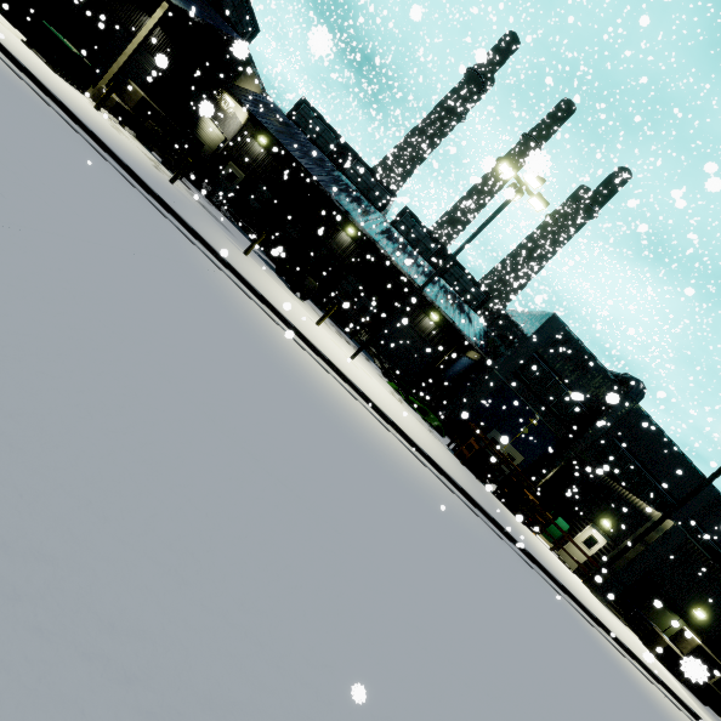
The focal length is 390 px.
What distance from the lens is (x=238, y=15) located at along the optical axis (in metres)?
25.2

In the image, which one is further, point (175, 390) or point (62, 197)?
point (62, 197)

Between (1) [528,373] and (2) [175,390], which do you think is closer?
(2) [175,390]

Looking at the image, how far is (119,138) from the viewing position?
1366 centimetres

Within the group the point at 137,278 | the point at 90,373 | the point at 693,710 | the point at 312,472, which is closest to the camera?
the point at 90,373

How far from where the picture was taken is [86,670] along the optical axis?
170 cm

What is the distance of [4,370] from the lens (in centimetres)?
261

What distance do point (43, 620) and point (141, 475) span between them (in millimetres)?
1174

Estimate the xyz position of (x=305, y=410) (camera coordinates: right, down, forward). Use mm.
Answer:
(-1008, 925, 7059)

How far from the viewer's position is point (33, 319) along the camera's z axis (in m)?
3.23

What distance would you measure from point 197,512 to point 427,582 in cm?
377

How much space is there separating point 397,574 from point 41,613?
12.9 feet

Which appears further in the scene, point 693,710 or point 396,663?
point 693,710

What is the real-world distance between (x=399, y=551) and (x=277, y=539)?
8.40 feet

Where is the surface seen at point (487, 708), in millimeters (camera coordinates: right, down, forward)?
(1329, 3648, 4059)

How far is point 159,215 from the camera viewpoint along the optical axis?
10386mm

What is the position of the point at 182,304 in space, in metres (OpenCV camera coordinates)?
(-2.95, -0.93, 6.39)

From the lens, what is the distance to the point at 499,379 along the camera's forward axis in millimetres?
24800

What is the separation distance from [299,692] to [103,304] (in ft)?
13.8

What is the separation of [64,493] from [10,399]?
765 mm

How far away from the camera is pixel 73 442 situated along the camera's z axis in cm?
259

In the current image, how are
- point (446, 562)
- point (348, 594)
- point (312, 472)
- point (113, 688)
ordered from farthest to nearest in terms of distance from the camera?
point (446, 562) → point (312, 472) → point (348, 594) → point (113, 688)

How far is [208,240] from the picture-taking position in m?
11.3
